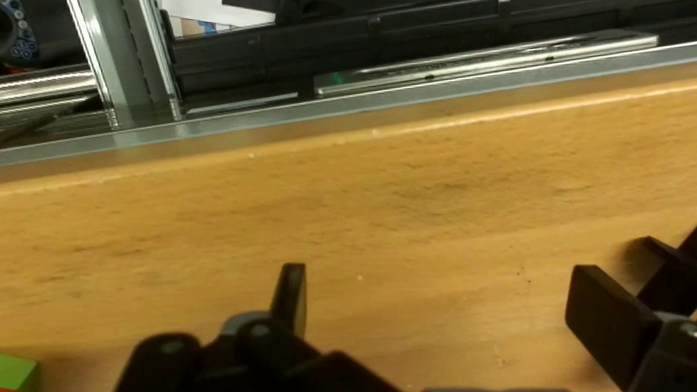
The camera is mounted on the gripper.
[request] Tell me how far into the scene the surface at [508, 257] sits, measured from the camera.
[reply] approx. 229 mm
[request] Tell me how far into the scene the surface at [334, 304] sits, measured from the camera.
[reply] approx. 232 mm
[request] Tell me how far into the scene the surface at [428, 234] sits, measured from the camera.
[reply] approx. 222 mm
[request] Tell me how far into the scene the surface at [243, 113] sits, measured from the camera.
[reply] approx. 273 mm
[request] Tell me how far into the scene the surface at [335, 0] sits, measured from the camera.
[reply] approx. 391 mm
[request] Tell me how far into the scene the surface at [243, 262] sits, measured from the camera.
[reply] approx. 221 mm
